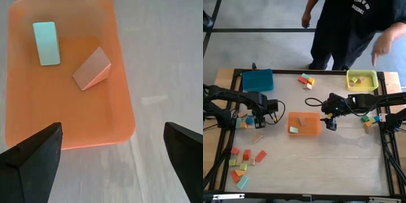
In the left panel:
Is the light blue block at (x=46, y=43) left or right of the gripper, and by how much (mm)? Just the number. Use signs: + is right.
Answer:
-77
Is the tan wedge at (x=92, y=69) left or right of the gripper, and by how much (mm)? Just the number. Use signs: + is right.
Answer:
-14
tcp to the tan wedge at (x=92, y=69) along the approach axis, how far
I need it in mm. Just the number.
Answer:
149
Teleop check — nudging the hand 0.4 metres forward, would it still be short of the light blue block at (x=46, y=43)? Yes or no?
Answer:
No.
